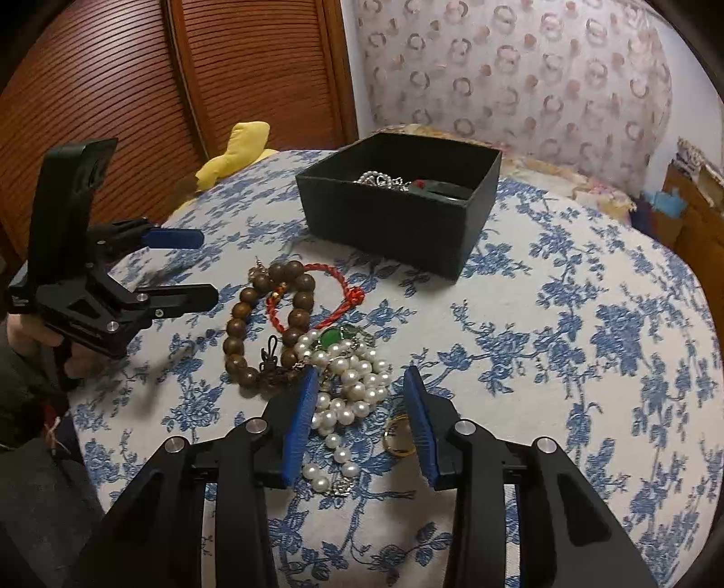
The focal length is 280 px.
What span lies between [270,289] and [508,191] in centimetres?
26.0

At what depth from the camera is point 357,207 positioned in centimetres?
17.8

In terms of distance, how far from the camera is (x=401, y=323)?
0.162 m

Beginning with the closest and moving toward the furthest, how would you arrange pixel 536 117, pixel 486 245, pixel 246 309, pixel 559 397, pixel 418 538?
pixel 418 538
pixel 559 397
pixel 246 309
pixel 486 245
pixel 536 117

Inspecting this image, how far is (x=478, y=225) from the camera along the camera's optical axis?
0.185m

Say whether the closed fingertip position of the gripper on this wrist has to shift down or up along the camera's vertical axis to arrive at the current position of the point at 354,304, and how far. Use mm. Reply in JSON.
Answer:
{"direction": "up", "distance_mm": 37}

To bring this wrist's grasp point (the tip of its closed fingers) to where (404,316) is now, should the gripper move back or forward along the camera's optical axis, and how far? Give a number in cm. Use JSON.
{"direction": "forward", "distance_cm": 3.5}

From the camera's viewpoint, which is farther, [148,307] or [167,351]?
[167,351]

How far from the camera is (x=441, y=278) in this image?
7.14 inches

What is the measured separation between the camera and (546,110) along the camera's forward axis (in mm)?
1185

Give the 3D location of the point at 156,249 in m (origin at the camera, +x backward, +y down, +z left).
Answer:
(-0.274, -0.069, 0.253)

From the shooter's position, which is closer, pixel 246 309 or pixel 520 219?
pixel 246 309

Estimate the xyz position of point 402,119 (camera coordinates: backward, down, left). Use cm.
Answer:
(-184.2, -147.7, -33.2)

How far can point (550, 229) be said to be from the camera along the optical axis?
206 mm

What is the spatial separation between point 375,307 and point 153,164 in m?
0.892

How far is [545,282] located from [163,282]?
33.1cm

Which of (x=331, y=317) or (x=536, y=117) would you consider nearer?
(x=331, y=317)

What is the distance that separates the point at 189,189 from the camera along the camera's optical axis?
0.528 meters

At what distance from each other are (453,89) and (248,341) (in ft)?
7.023

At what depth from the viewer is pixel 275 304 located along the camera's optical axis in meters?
0.181

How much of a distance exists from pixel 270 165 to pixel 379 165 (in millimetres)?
222

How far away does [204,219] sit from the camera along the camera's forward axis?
300mm

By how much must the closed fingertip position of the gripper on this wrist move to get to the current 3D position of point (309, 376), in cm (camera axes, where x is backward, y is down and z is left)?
(2.2, -0.8, 2.1)

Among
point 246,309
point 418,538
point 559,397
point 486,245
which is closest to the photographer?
point 418,538

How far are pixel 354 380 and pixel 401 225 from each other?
99 mm

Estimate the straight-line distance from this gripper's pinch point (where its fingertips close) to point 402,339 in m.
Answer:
0.038

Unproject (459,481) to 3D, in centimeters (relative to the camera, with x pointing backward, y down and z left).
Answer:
(-6.2, 4.8, -2.7)
